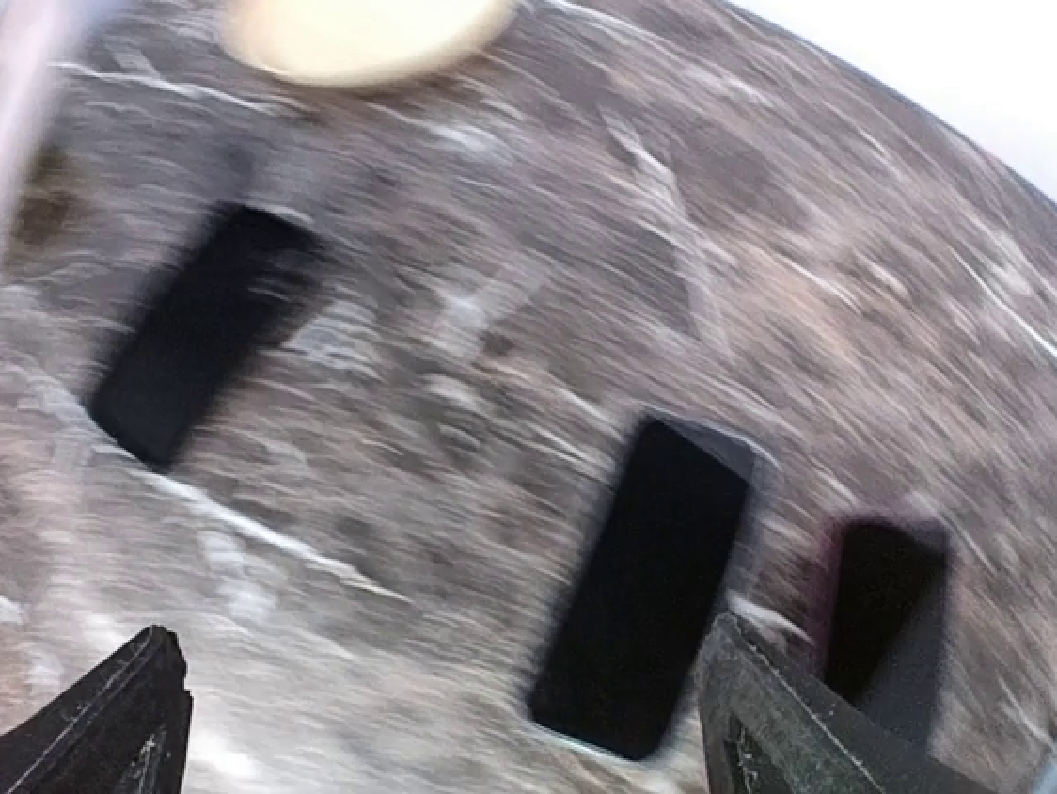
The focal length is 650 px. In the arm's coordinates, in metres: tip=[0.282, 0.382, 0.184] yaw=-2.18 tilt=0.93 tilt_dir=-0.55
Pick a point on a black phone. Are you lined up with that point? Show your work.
Black phone: at (888, 569)
Going straight down, the gripper lands at: (478, 661)
Offset right in the picture ≈ 0.182 m
Offset up in the picture ≈ 0.019 m
Picture right, in the arm's axes = (cos(yaw), sin(yaw)) = (cos(-2.18), sin(-2.18)) = (-0.572, -0.820)
Picture up, in the arm's axes = (-sin(yaw), cos(yaw)) = (0.820, -0.572)
Move = offset right × picture right + offset up × picture up = 0.182 × (-0.572, -0.820) + 0.019 × (0.820, -0.572) = (-0.089, -0.160) m
Goal = tip + move = (0.282, 0.382) + (-0.089, -0.160) = (0.193, 0.222) m
Distance to move = √((-0.089)² + (-0.160)²) = 0.183 m
Lined up (within 0.02 m)? 0.183 ≥ 0.02, so no
